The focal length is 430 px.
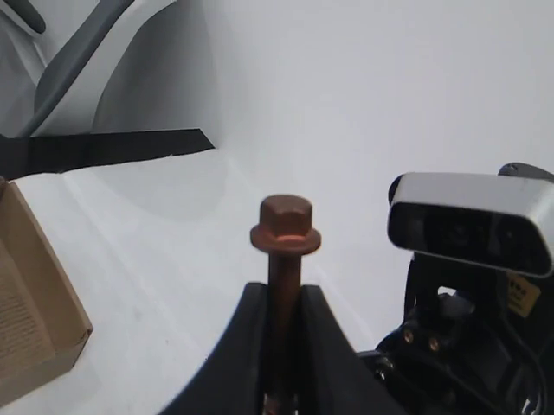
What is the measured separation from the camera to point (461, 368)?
0.546 ft

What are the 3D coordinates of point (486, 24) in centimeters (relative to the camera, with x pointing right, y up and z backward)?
(20.7, 16.4, -43.0)

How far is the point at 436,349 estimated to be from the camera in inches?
6.77

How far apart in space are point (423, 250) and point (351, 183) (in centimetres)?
33.8

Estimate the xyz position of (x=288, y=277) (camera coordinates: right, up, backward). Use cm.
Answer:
(0.3, -2.2, -10.4)

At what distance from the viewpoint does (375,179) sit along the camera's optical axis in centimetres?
51.6

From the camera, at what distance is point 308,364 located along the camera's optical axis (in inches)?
3.68

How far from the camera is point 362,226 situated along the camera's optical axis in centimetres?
52.9

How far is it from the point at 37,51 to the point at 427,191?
0.878m

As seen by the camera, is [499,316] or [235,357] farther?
[499,316]

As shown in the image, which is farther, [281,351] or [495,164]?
[495,164]

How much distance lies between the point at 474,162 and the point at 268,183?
0.263m

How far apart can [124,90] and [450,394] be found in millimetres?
687

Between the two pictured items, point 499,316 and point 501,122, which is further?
point 501,122

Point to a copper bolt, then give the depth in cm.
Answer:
(285, 232), 10.4 cm

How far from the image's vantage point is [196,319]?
0.431m

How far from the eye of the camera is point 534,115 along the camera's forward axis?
419mm

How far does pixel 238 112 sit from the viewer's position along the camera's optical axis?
60.6 cm
